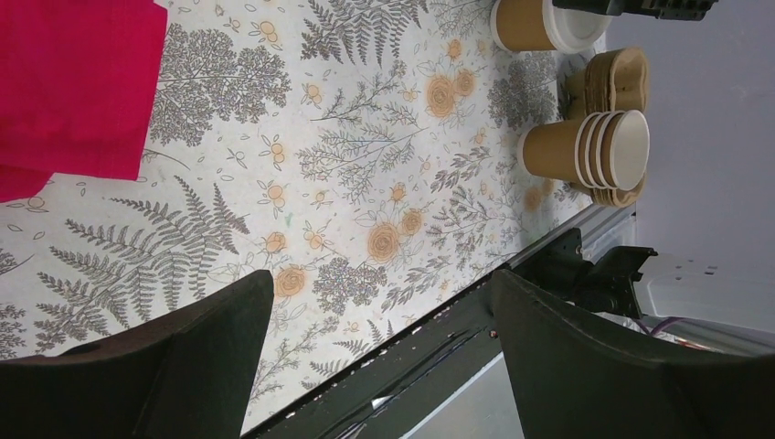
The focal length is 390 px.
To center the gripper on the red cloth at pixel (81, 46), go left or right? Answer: Left.
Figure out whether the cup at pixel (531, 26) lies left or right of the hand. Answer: Right.
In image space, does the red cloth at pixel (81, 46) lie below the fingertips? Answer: No.
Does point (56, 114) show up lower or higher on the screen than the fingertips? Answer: Higher.
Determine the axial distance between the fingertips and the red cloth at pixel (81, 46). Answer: 6.2 inches.
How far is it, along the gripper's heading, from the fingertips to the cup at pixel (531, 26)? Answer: 13.8 inches.
